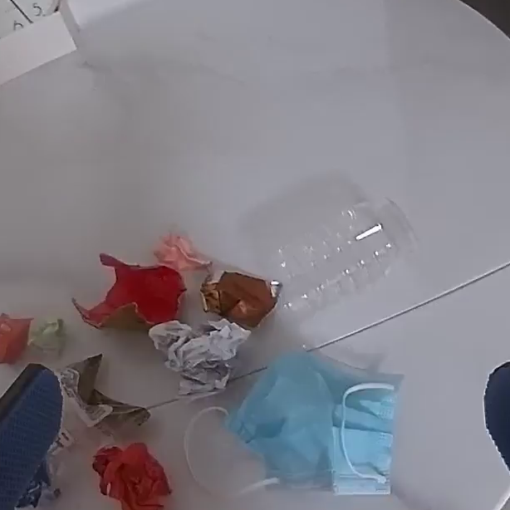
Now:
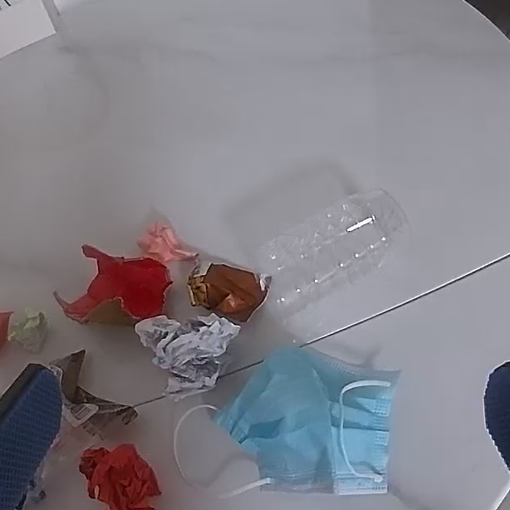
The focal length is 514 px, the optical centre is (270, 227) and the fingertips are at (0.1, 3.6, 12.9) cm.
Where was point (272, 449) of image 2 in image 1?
[275, 449]
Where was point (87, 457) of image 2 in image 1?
[100, 455]
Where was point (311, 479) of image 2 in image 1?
[312, 479]
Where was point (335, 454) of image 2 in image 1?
[335, 454]
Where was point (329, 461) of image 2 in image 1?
[329, 461]
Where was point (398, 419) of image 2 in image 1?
[402, 422]
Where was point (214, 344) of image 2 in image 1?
[224, 348]
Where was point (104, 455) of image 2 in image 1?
[116, 454]
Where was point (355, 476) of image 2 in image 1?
[357, 476]
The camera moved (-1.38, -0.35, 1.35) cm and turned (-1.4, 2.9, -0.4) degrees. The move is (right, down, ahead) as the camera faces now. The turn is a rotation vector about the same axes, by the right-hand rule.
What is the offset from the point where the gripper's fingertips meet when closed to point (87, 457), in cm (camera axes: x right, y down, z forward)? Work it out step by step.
In image 1: (100, 455)
Lens distortion: too large to triangulate
Depth ≈ 31.9 cm
Right of the camera ≈ -12.9 cm
Down from the camera ≈ 16.1 cm
Offset = (right, down, depth) − fingertips = (-12.9, 16.1, 31.9) − (0.1, 3.6, 12.9) = (-13.0, 12.5, 19.0) cm
Is that point where the fingertips would close? no
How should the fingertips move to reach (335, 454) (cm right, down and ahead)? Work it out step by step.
In image 1: (335, 454)
Lens distortion: noticeable, but triangulation still works here
Without the rotation = (335, 454) rotated by (1.4, -2.9, 0.4) degrees = (307, 438)
Parallax in x = 307 − 335 = -28 px
Pixels from centre = 307 − 270 = 37 px
Depth = (focal length × move right − pixels from centre × move ahead) / parallax = (514 × (-1.38) − 37 × 1.35) / (-28) = (-709.32 − 49.95) / (-28) = -759.27 / (-28) = 27.1 cm
Right of the camera ≈ 3.7 cm
Down from the camera ≈ 12.9 cm
Offset = (right, down, depth) − fingertips = (3.7, 12.9, 27.1) − (0.1, 3.6, 12.9) = (3.6, 9.3, 14.2) cm
Is that point where the fingertips would close? no
